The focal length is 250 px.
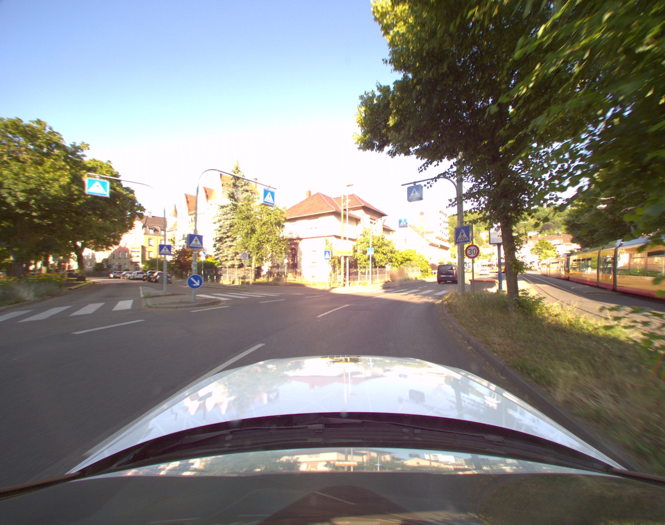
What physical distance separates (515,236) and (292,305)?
8178 mm

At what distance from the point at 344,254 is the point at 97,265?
79367 mm

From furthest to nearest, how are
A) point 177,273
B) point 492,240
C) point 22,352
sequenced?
point 177,273 > point 492,240 > point 22,352

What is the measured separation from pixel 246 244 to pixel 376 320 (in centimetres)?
1878

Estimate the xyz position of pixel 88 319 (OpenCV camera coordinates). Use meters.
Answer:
(-8.15, 1.88, 8.14)

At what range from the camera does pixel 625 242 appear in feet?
11.8

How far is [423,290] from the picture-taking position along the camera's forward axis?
60.2 ft

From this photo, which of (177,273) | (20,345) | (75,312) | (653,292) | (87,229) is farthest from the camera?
(177,273)

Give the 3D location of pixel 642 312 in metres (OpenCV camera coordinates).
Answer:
(3.94, 0.66, 3.22)

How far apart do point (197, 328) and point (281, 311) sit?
9.48ft

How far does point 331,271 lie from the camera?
22.6 m

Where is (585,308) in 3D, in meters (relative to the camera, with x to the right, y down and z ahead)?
(10.38, 1.97, 10.41)

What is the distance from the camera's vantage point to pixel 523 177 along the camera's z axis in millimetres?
2484

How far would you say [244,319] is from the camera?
7.75 meters

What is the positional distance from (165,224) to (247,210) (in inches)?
1950

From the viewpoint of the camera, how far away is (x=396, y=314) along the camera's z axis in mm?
8212

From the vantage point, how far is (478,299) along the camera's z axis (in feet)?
28.1

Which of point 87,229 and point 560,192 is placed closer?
point 560,192

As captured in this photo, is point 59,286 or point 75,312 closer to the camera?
point 75,312

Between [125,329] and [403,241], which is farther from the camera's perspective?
[403,241]

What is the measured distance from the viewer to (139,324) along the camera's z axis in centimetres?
708

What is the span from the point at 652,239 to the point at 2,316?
18.3m

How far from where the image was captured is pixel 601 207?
10.3ft
